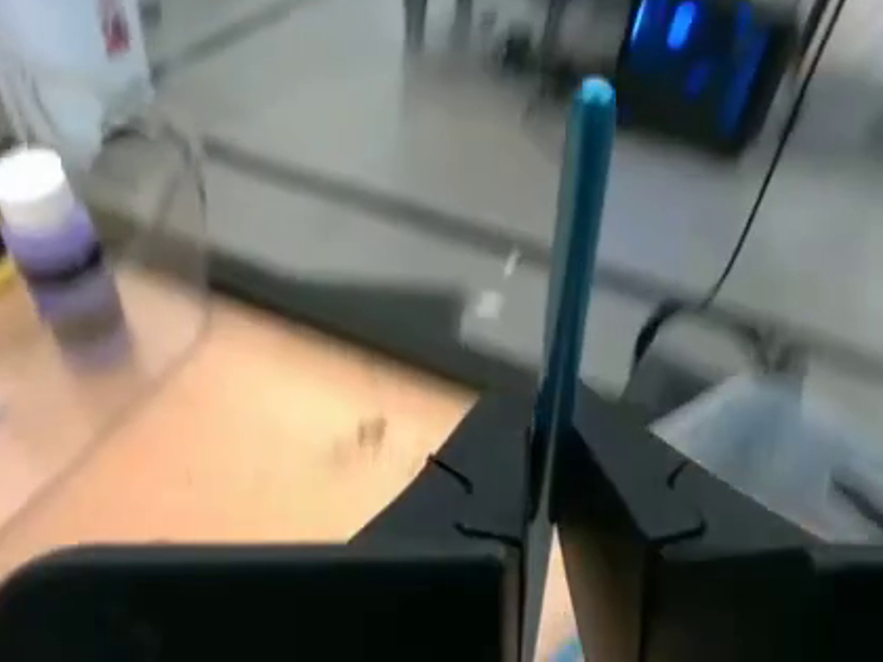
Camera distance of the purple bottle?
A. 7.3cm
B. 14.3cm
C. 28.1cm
C.

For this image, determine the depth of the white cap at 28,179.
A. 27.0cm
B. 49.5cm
A.

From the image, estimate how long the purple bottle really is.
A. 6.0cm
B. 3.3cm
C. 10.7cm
C.

